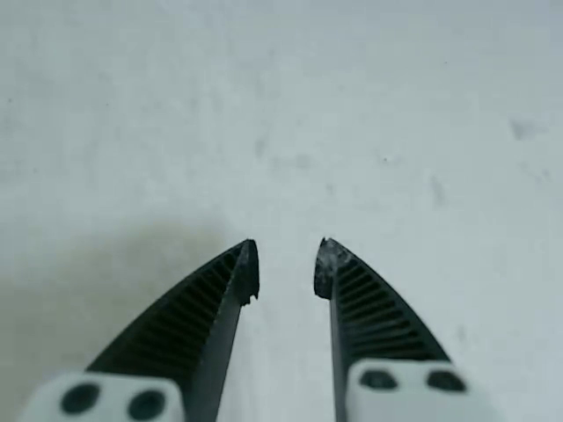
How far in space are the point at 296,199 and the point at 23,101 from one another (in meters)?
0.12

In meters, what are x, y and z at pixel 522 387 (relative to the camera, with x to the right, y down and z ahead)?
(0.121, 0.092, 0.207)

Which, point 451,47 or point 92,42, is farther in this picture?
point 451,47

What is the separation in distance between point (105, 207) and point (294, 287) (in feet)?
0.28

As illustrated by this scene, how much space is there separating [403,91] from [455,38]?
0.06m

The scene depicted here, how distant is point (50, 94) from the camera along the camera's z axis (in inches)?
6.13

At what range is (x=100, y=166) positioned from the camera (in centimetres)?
15.7

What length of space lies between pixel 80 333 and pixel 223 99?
4.40 inches

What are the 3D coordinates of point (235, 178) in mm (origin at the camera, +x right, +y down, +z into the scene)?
(-25, -15, 176)

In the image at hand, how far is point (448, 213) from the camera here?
8.48 inches

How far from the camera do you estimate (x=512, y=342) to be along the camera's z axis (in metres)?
0.21

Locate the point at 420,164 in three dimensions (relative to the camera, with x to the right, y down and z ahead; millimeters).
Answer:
(70, -25, 214)

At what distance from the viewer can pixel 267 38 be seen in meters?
0.20

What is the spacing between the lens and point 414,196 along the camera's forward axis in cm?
20.8

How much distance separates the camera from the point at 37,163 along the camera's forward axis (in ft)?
0.49

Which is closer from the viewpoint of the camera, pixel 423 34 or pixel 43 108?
pixel 43 108

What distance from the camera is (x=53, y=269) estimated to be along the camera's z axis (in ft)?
0.47

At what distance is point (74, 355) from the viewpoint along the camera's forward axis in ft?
0.46

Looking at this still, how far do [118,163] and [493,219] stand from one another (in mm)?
197

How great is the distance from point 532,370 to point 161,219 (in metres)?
0.20

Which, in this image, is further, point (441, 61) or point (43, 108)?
point (441, 61)
